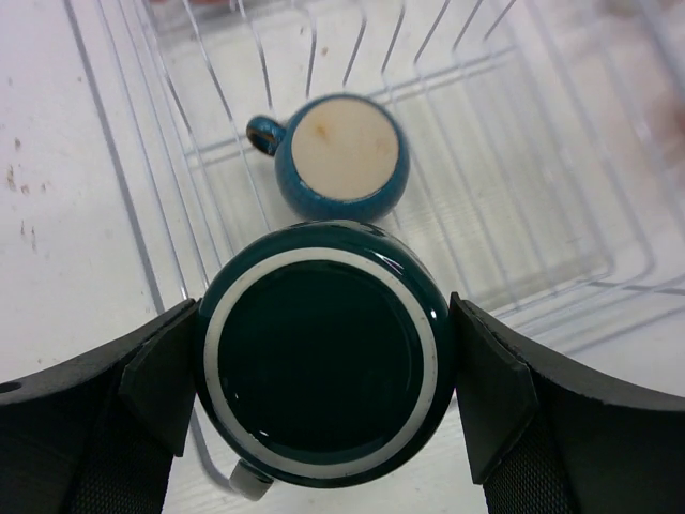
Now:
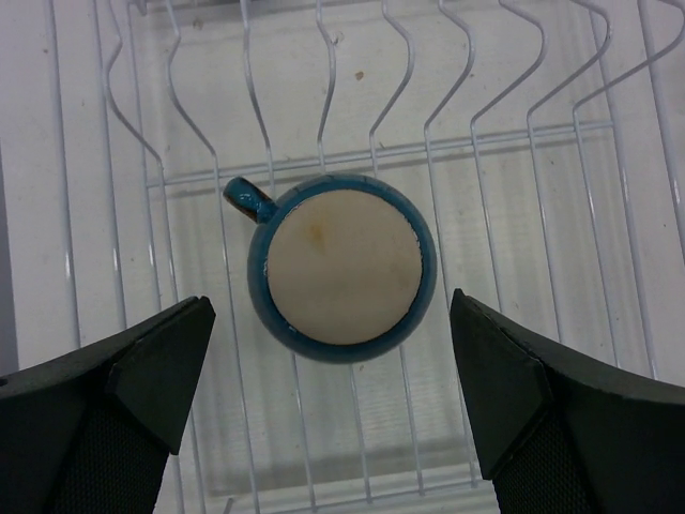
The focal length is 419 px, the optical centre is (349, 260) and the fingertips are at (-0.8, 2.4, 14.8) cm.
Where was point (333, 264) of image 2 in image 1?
[336, 148]
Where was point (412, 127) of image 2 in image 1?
[373, 81]
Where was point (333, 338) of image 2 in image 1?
[346, 196]
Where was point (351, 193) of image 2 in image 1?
[340, 101]
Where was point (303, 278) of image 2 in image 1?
[318, 161]
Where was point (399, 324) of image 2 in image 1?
[390, 183]
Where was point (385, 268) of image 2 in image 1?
[372, 143]
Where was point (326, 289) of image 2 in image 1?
[335, 165]
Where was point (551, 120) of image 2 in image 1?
[473, 53]
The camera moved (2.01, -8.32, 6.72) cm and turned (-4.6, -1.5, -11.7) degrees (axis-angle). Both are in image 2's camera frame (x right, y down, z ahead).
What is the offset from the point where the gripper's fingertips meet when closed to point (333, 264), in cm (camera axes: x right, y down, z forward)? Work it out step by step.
Same point in image 1: (336, 148)
Lens distortion: small
Corrected for the turn = (336, 148) rotated by (4.6, 1.5, 11.7) degrees = (374, 112)
Parallax in y = 112 − 264 = -152 px
Pixels from centre = 112 − 260 = -148 px
Depth = (focal length × move down − pixels from centre × move ahead) / parallax = (419 × (-8.32) − (-148) × 6.72) / (-152) = (-3486.08 − (-994.56)) / (-152) = -2491.52 / (-152) = 16.4 cm
Right of the camera = (x − centre x) × depth / focal length = (333 − 349) × 16.4 / 419 = -0.6 cm
Down from the camera = (y − centre y) × depth / focal length = (264 − 260) × 16.4 / 419 = 0.2 cm
From the fingertips = (right, down, depth) − fingertips = (-0.6, 0.2, 16.4) − (-0.8, 2.4, 14.8) = (0.2, -2.2, 1.6) cm
Is that point where the fingertips would close? no
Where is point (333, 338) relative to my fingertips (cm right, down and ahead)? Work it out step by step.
Same point in image 1: (346, 196)
Lens distortion: small
Corrected for the turn = (346, 196) rotated by (4.6, 1.5, 11.7) degrees = (374, 163)
Parallax in y = 163 − 338 = -175 px
Pixels from centre = 163 − 260 = -97 px
Depth = (focal length × move down − pixels from centre × move ahead) / parallax = (419 × (-8.32) − (-97) × 6.72) / (-175) = (-3486.08 − (-651.84)) / (-175) = -2834.24 / (-175) = 16.2 cm
Right of the camera = (x − centre x) × depth / focal length = (333 − 349) × 16.2 / 419 = -0.6 cm
Down from the camera = (y − centre y) × depth / focal length = (338 − 260) × 16.2 / 419 = 3.0 cm
From the fingertips = (right, down, depth) − fingertips = (-0.6, 3.0, 16.2) − (-0.8, 2.4, 14.8) = (0.2, 0.6, 1.4) cm
Is that point where the fingertips would close? maybe
